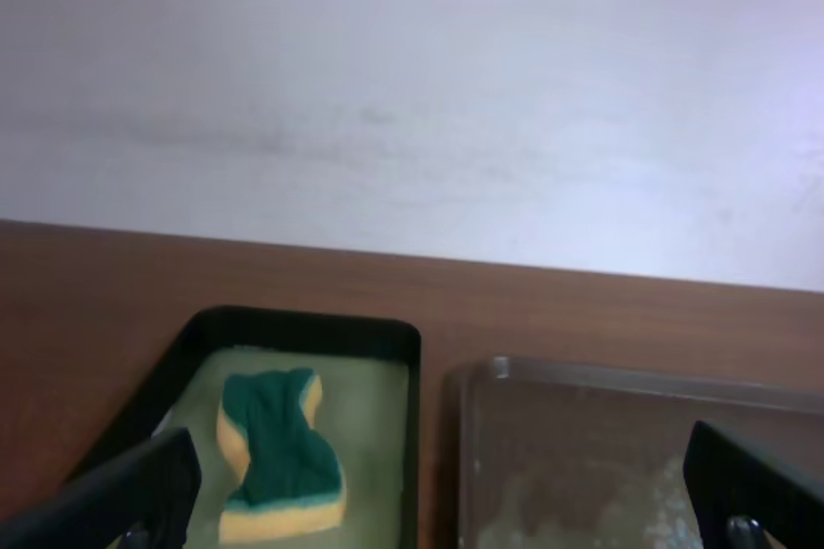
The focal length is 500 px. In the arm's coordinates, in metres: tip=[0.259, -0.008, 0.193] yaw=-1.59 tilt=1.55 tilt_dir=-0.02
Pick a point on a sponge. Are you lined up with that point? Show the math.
Sponge: at (286, 504)
Going straight down, the gripper lands: below the image
Error right in the image: about -0.067 m
Error up in the image: about 0.117 m
Image right, in the arm's axes = (cos(yaw), sin(yaw)) = (cos(-1.59), sin(-1.59)) = (-0.019, -1.000)
Image up, in the arm's axes = (-sin(yaw), cos(yaw)) = (1.000, -0.019)
Move = error right * image right + error up * image up = -0.067 * (-0.019, -1.000) + 0.117 * (1.000, -0.019) = (0.118, 0.065) m
New position = tip + move = (0.259, -0.008) + (0.118, 0.065) = (0.377, 0.057) m
Distance to move = sqrt(0.118^2 + 0.065^2) = 0.135 m
Lined up (within 0.02 m)? 0.135 >= 0.02, so no
